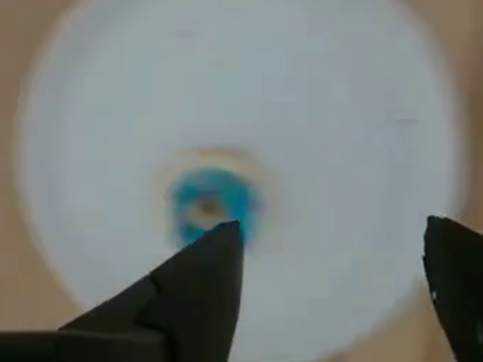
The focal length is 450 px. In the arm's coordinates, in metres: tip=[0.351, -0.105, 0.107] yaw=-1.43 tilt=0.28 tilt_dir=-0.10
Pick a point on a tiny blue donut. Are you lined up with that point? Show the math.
Tiny blue donut: pixel (208, 205)
Where the gripper would land: (295, 175)
Error right in the picture ≈ -0.040 m
Error up in the picture ≈ -0.012 m
Picture right, in the arm's axes = (cos(yaw), sin(yaw)) = (cos(-1.43), sin(-1.43)) = (0.140, -0.990)
Picture up, in the arm's axes = (-sin(yaw), cos(yaw)) = (0.990, 0.140)
Move = error right × picture right + error up × picture up = -0.040 × (0.140, -0.990) + (-0.012) × (0.990, 0.140) = (-0.017, 0.038) m
Goal = tip + move = (0.351, -0.105) + (-0.017, 0.038) = (0.334, -0.067) m
Distance to move = √((-0.017)² + 0.038²) = 0.042 m
Lined up (within 0.02 m)? 0.042 ≥ 0.02, so no
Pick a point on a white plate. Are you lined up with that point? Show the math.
White plate: pixel (299, 52)
Where the gripper would land: (295, 175)
Error right in the picture ≈ 0.002 m
Error up in the picture ≈ 0.057 m
Picture right, in the arm's axes = (cos(yaw), sin(yaw)) = (cos(-1.43), sin(-1.43)) = (0.140, -0.990)
Picture up, in the arm's axes = (-sin(yaw), cos(yaw)) = (0.990, 0.140)
Move = error right × picture right + error up × picture up = 0.002 × (0.140, -0.990) + 0.057 × (0.990, 0.140) = (0.057, 0.006) m
Goal = tip + move = (0.351, -0.105) + (0.057, 0.006) = (0.408, -0.099) m
Distance to move = √(0.057² + 0.006²) = 0.057 m
Lined up (within 0.02 m)? 0.057 ≥ 0.02, so no
